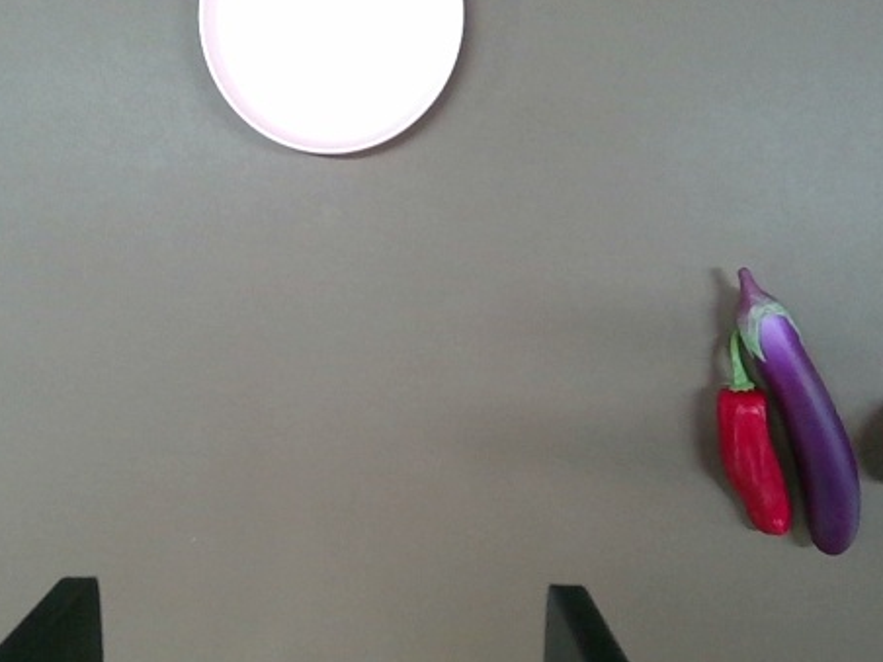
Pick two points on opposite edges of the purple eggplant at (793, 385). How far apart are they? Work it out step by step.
Physical size: about 22.0 cm
Edges: (760, 290), (850, 544)
Apparent size = sqrt((850 - 760)^2 + (544 - 290)^2) = 269 px
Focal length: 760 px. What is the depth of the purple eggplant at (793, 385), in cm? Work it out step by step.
Distance from the camera = focal length * physical size / apparent size = 760 * 22.0 / 269 = 62.2 cm
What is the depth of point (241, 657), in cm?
68.9
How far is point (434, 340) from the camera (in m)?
0.626
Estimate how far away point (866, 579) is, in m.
0.643
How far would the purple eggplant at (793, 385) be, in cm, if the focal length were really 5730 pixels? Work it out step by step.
Distance from the camera = focal length * physical size / apparent size = 5730 * 22.0 / 269 = 468.6 cm
